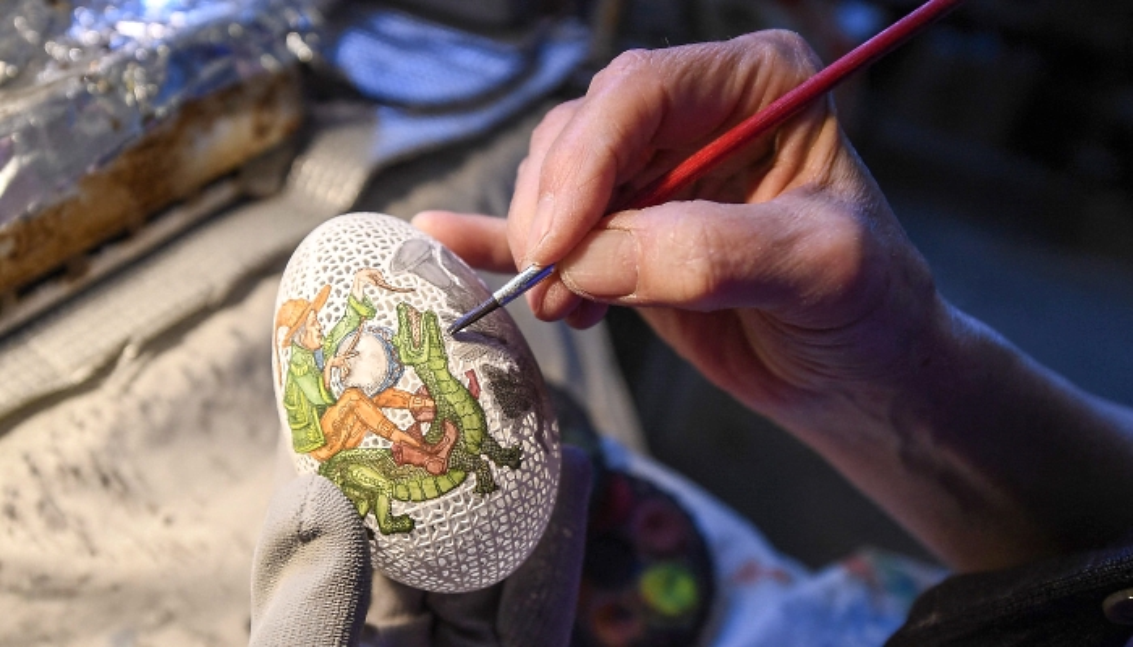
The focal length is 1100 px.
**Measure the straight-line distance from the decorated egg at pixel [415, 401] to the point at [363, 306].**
2.3 cm

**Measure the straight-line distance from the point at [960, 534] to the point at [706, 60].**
15.8 cm

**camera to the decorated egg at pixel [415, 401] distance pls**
23.1 cm

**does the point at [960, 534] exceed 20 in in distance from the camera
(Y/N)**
N

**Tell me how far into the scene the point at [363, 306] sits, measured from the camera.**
23.5 cm

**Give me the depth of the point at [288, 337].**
24.1 cm

